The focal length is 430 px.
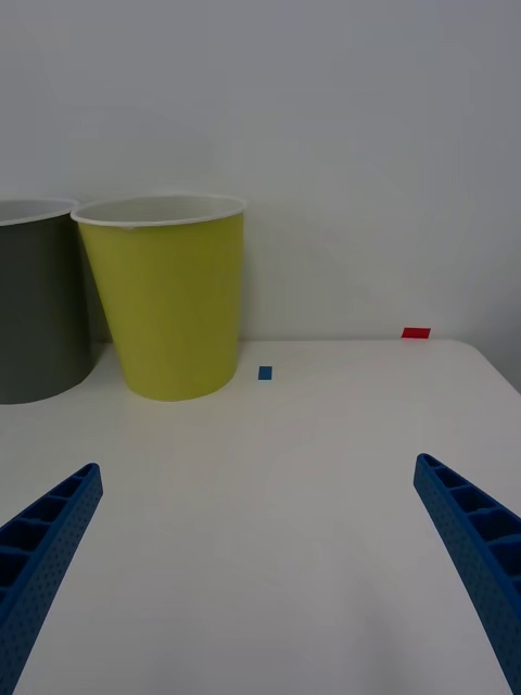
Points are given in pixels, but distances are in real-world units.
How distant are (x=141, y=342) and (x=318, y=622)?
348 millimetres

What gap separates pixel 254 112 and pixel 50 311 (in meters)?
0.36

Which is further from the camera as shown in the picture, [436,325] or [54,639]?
[436,325]

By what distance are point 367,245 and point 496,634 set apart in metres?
0.56

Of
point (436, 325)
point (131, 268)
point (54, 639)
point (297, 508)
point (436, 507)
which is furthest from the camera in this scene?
point (436, 325)

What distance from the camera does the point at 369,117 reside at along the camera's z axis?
52.3 cm

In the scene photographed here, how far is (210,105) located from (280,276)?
0.24m

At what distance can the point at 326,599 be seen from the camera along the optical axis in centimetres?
30.4

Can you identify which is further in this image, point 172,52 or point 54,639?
point 172,52

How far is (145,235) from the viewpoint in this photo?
1.419ft

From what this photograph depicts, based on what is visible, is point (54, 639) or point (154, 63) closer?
point (54, 639)

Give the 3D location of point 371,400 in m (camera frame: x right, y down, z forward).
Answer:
(0.141, 0.060, 0.522)

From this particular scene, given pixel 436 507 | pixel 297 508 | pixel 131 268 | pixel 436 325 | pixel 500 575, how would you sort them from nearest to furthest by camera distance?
pixel 500 575 < pixel 436 507 < pixel 297 508 < pixel 131 268 < pixel 436 325

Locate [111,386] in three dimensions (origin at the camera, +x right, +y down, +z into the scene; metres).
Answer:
(-0.202, 0.049, 0.595)

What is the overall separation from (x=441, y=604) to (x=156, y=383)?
37.9cm

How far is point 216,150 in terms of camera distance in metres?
0.56

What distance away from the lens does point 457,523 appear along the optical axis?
0.387 ft

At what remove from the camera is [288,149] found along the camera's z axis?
552mm

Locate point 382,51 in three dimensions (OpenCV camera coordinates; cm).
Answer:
(14.6, -34.6, 48.7)

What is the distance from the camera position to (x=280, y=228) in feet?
1.98

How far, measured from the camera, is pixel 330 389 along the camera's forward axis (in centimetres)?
55.0

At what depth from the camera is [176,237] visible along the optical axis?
436 mm

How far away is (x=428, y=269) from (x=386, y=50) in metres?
0.28
